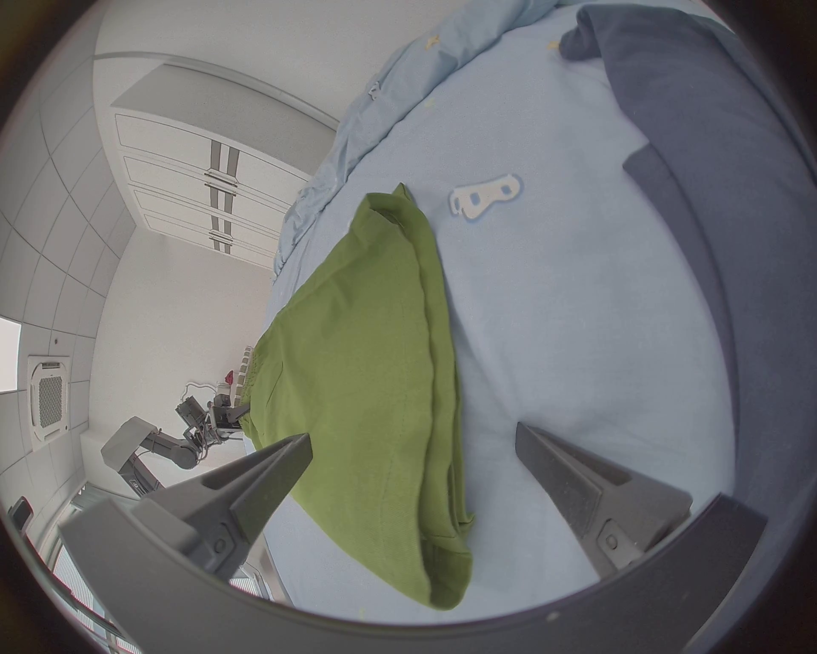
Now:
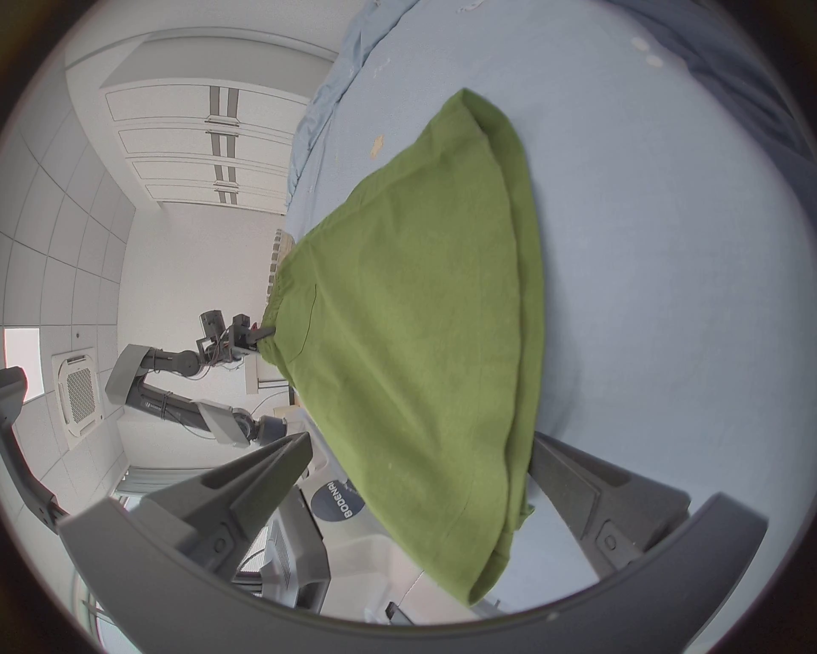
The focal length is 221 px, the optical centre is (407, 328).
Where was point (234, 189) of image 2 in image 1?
[228, 241]
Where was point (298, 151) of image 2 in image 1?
[284, 240]
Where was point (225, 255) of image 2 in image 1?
[213, 299]
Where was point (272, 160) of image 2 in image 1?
[266, 224]
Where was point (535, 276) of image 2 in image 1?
moved
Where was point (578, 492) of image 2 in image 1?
on the gripper
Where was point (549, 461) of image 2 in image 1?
on the gripper
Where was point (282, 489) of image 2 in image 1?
on the gripper
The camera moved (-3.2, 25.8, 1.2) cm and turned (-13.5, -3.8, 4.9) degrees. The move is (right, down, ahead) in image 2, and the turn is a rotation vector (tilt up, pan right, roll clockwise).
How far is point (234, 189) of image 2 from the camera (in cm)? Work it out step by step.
Match in image 1: (228, 241)
Lens distortion: too large to triangulate
Depth by eye ~ 152.0 cm
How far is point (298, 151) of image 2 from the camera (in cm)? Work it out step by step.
Match in image 1: (284, 240)
Lens distortion: too large to triangulate
Depth by eye ~ 75.2 cm
